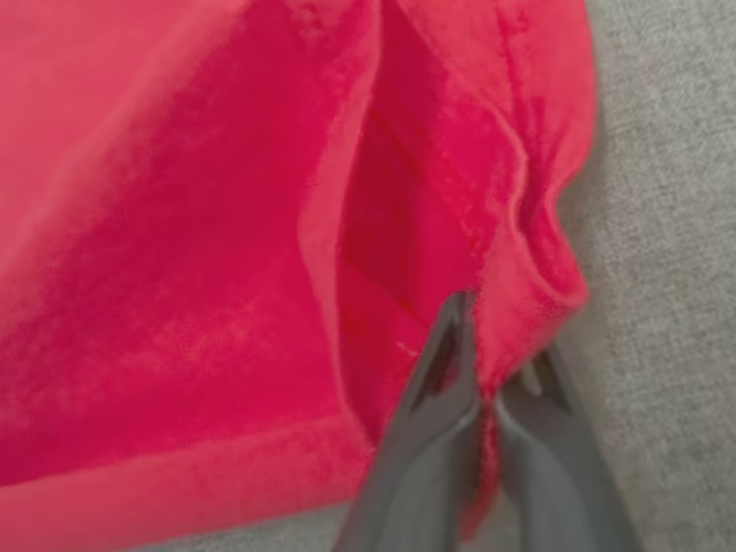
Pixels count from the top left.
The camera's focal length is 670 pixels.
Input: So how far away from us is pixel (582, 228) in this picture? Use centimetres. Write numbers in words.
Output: eleven centimetres
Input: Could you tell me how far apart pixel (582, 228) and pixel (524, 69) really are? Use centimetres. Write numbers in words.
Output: three centimetres
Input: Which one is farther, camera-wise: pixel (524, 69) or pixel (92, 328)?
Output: pixel (92, 328)
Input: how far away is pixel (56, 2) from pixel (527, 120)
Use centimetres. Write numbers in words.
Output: fourteen centimetres
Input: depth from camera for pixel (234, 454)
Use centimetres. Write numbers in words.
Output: twelve centimetres
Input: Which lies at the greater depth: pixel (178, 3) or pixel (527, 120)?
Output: pixel (178, 3)
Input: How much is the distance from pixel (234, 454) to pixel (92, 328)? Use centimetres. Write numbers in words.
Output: four centimetres
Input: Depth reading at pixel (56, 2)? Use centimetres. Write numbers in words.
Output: nineteen centimetres
